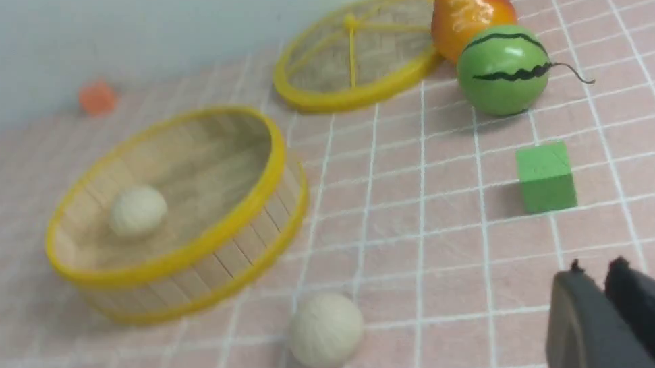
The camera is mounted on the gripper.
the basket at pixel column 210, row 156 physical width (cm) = 20.0
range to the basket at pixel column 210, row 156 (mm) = 618
